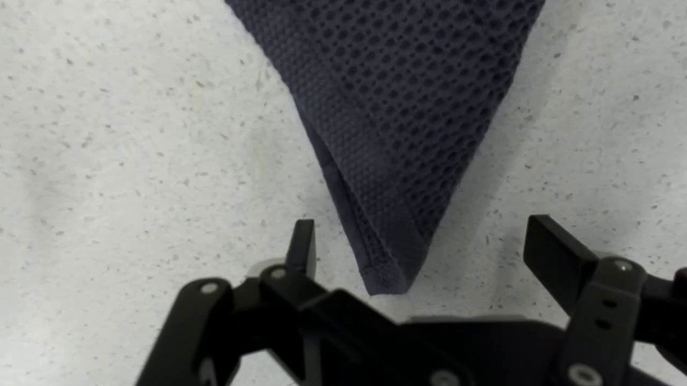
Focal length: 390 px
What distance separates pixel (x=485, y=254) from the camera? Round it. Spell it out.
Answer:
Eight inches
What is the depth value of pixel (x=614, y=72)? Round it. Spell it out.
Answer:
Six inches
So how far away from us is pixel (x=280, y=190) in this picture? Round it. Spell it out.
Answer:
Seven inches
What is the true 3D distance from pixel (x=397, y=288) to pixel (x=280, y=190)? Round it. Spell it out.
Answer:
Three inches
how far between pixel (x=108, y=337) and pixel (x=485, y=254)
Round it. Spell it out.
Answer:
Eight inches
